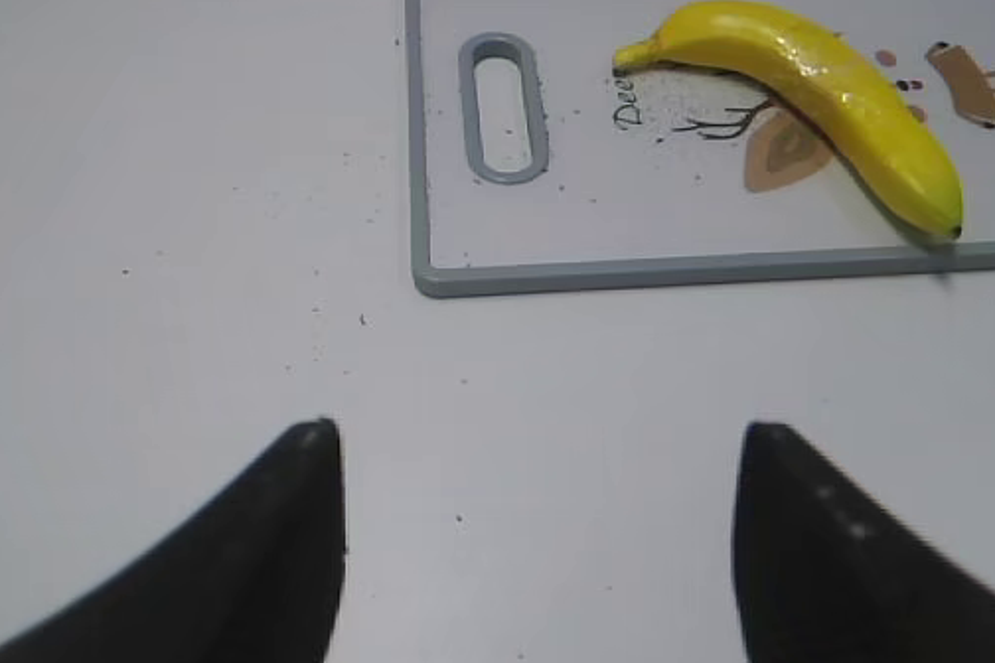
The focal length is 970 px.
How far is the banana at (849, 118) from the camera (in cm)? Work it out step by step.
Actual span ≈ 16.0 cm
Edge pixels: (666, 21), (958, 176)
Apparent span = √((958 − 666)² + (176 − 21)²) = 331 px
Distance from the camera = focal length × actual span / apparent span = 970 × 16.0 / 331 = 46.9 cm
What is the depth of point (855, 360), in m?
0.402
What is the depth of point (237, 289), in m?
0.413
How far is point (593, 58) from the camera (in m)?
0.513
